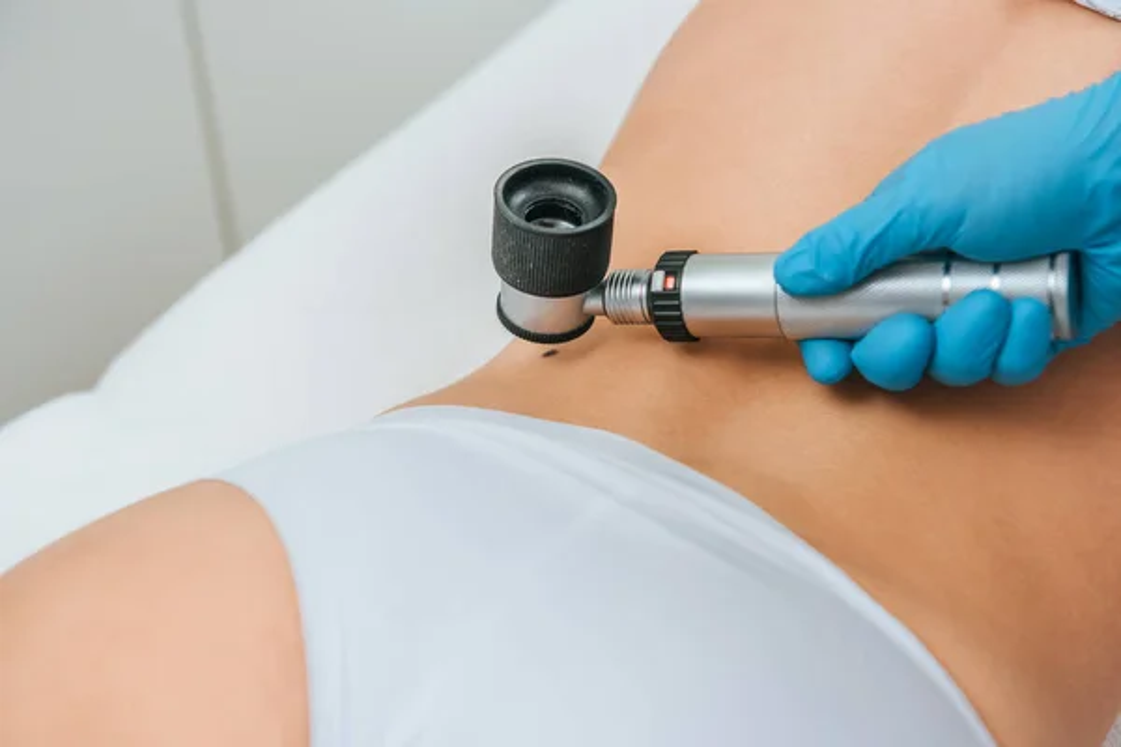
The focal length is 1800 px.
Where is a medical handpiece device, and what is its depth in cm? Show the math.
Pixel: (710, 288)
Endpoints: (492, 254), (1069, 310)
Size in pixels = √((1069 − 492)² + (310 − 254)²) = 580 px
Physical size ≈ 19.3 cm
Depth = focal length × physical size ÷ size in pixels = 1800 × 19.3 ÷ 580 = 59.9 cm
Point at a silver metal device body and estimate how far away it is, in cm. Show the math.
Pixel: (841, 312)
Endpoints: (583, 305), (1073, 286)
Size in pixels = √((1073 − 583)² + (305 − 286)²) = 490 px
Physical size ≈ 16.3 cm
Depth = focal length × physical size ÷ size in pixels = 1800 × 16.3 ÷ 490 = 59.9 cm
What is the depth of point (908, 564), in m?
0.56
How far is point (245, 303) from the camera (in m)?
0.74
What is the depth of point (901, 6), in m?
0.68
